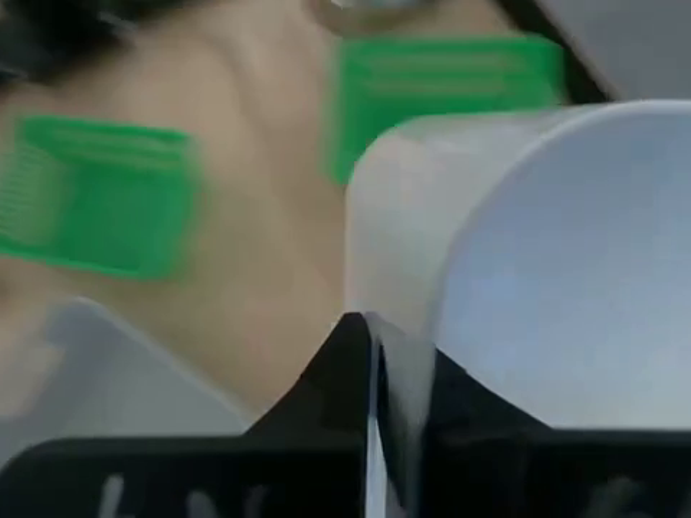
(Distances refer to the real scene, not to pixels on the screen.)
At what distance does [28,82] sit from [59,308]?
0.868ft

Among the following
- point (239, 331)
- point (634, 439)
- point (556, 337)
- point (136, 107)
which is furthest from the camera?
point (136, 107)

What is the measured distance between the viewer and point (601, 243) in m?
0.135

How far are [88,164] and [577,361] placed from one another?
40.8cm

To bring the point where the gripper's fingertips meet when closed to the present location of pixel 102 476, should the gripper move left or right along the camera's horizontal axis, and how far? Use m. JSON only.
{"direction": "left", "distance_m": 0.025}

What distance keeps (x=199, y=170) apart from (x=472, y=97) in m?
0.237

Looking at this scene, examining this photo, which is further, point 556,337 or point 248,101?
point 248,101

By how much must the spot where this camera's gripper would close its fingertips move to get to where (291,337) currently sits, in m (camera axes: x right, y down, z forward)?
(-0.048, 0.040, 0.235)

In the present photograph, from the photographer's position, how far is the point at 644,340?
146 millimetres

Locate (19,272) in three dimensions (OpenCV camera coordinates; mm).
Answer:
(-279, 12, 385)

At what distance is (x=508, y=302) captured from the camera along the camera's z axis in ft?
0.458

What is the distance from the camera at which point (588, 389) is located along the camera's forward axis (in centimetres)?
14.9

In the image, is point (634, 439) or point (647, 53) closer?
point (634, 439)

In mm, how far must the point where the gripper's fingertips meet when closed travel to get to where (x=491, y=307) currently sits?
47

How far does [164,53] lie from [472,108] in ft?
0.964

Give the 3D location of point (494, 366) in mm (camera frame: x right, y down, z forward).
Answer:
(46, 33, 144)

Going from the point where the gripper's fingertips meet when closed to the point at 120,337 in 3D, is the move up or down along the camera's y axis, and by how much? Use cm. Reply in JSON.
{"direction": "down", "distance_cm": 4.2}

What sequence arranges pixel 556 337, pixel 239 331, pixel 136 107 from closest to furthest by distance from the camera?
pixel 556 337 → pixel 239 331 → pixel 136 107

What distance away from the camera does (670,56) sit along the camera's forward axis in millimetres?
380

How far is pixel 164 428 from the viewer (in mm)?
334

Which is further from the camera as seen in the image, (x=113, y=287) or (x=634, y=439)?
(x=113, y=287)

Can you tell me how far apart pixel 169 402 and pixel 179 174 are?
0.179 m

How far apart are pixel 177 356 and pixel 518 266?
11.34 inches

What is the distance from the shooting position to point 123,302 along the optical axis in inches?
14.49

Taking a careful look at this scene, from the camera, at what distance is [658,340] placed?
5.74 inches

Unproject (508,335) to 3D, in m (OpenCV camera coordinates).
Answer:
(0.050, 0.024, 0.143)

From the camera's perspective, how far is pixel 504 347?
143mm
